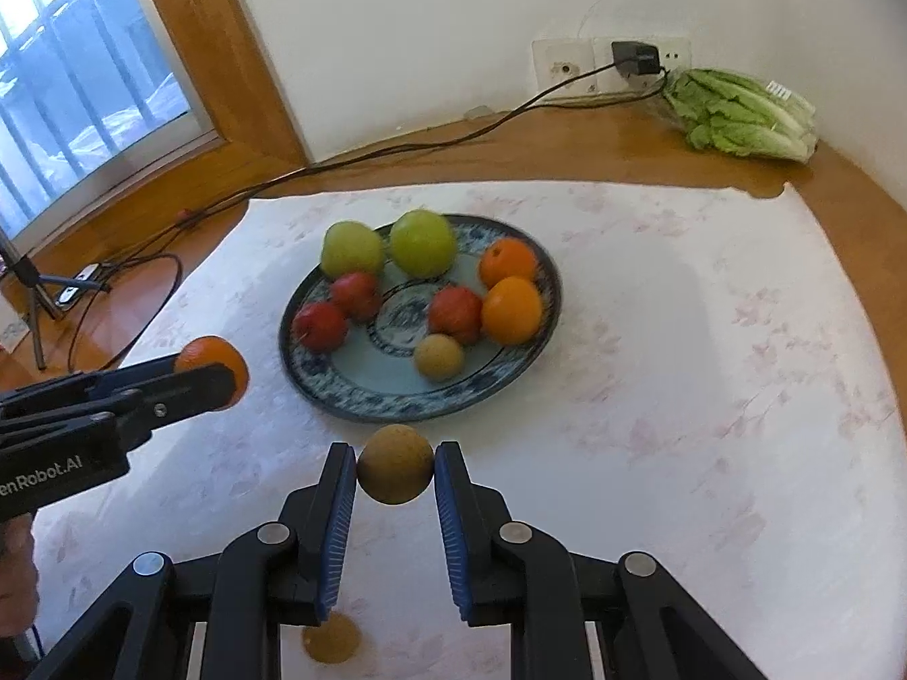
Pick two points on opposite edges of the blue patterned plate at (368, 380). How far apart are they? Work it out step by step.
Real size ~ 16.7 cm
Edges: (290, 378), (556, 271)
Size in the image = sqrt((556 - 290)**2 + (378 - 271)**2) = 287 px
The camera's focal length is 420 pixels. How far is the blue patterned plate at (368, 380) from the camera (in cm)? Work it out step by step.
Depth = focal length * real size / size in the image = 420 * 16.7 / 287 = 24.4 cm
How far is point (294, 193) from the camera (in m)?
0.480
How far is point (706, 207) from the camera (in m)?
0.254
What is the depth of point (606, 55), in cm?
41.0
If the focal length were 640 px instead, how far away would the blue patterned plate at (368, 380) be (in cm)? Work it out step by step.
Depth = focal length * real size / size in the image = 640 * 16.7 / 287 = 37.2 cm
